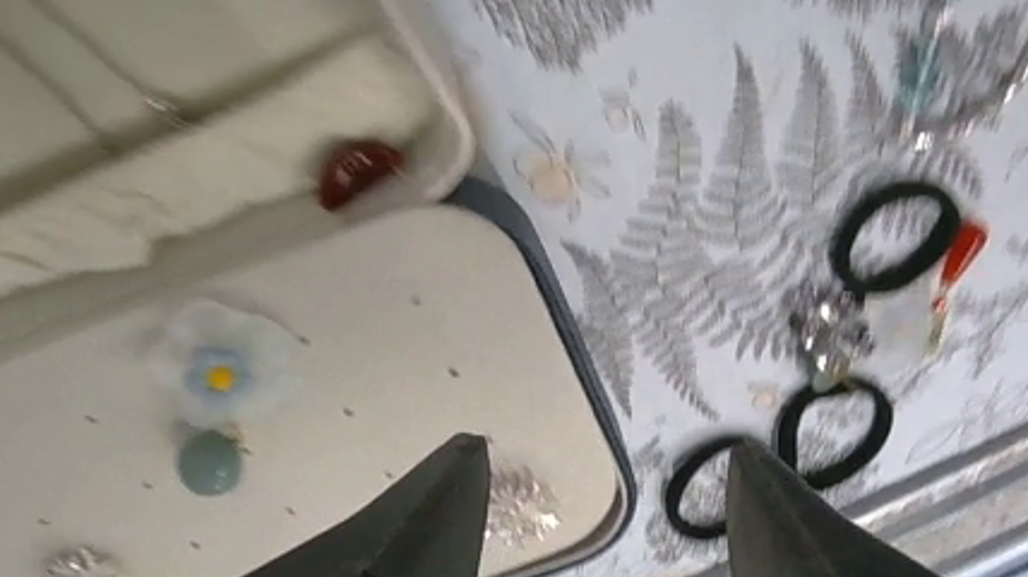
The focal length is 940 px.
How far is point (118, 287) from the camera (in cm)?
19.5
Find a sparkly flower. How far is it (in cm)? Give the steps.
Location: (219, 364)
Edge pixels: (153, 349), (289, 389)
Size in pixels = sqrt((289 - 153)**2 + (389 - 349)**2) = 142 px
Actual size ~ 3.0 cm
Distance = focal length * actual size / size in pixels = 940 * 3.0 / 142 = 19.9 cm
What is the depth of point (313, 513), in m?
0.23
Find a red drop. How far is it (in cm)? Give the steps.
Location: (359, 162)
Edge pixels: (319, 188), (387, 147)
Size in pixels = sqrt((387 - 319)**2 + (188 - 147)**2) = 79 px
Actual size ~ 1.7 cm
Distance = focal length * actual size / size in pixels = 940 * 1.7 / 79 = 20.2 cm
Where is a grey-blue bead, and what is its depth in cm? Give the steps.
Location: (210, 462)
Edge pixels: (178, 462), (241, 462)
Size in pixels = 241 - 178 = 63 px
Actual size ~ 1.4 cm
Distance = focal length * actual size / size in pixels = 940 * 1.4 / 63 = 20.9 cm
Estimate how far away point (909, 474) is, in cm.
32.3
